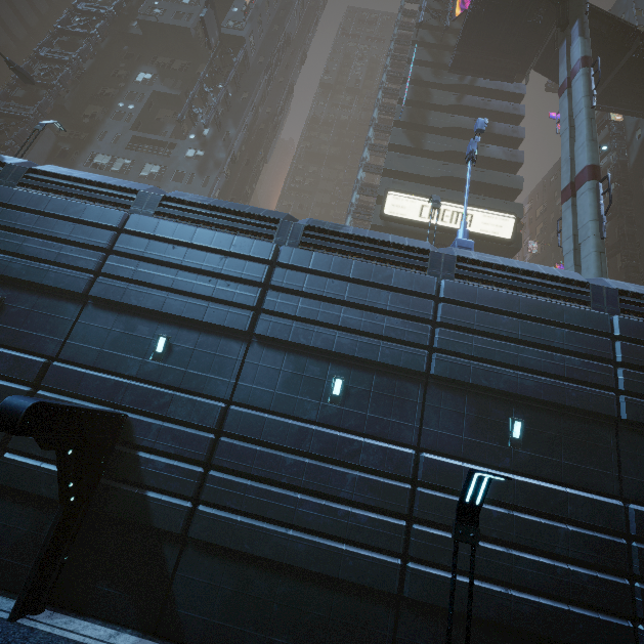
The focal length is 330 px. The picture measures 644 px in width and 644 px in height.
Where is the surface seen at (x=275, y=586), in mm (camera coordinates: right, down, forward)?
(-1229, 7051, 8731)

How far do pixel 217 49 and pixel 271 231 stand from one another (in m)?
34.0

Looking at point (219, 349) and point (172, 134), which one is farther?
point (172, 134)

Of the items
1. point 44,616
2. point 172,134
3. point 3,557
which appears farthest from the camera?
point 172,134

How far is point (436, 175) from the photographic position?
93.0 feet

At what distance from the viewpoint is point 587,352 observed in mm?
10867

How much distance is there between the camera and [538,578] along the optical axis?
868 centimetres

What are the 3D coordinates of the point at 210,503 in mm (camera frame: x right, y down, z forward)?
(-3147, 5115, 9238)

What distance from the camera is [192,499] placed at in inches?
369

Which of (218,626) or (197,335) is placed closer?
(218,626)

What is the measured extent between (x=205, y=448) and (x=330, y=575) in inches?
190

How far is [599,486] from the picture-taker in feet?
31.7

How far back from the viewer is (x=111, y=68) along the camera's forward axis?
120 feet

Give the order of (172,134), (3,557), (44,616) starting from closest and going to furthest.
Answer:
(44,616) < (3,557) < (172,134)

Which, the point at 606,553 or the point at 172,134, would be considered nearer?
the point at 606,553

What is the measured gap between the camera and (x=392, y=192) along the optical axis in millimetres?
26572

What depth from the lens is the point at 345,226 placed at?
13.6 metres

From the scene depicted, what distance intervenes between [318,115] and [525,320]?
72452 mm

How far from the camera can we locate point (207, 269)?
11768 millimetres

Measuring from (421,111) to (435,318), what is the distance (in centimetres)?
2838

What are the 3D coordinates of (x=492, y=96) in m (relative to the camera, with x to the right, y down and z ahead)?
(17.14, -22.57, 32.86)

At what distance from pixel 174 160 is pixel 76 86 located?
1326cm

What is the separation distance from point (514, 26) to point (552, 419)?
33982 millimetres
